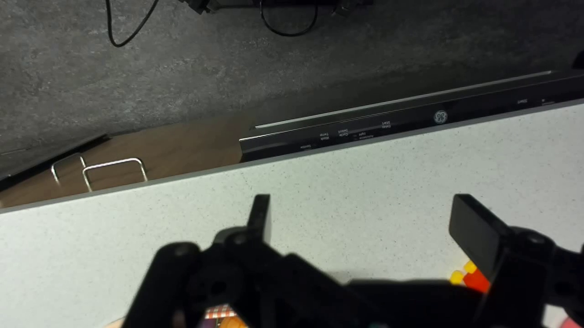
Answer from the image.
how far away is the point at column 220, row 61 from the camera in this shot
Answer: 1.27 m
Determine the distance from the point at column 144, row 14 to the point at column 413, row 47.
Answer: 1.00 m
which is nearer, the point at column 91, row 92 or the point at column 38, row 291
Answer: The point at column 38, row 291
